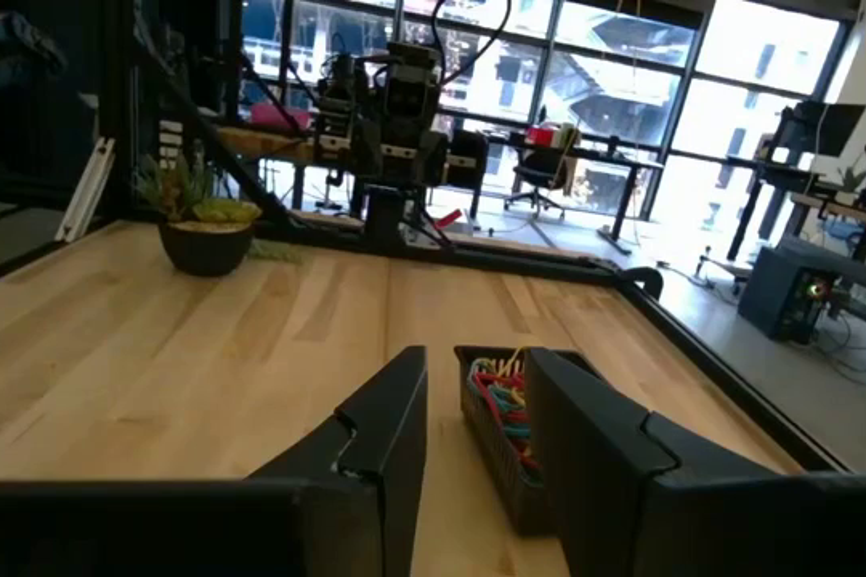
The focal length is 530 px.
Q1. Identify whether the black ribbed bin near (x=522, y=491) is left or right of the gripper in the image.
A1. right

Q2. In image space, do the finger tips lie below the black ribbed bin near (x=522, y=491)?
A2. no

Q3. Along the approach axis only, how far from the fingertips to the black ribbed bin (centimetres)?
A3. 14.3

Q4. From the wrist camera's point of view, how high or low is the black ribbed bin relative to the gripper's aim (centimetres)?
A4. down by 15.9

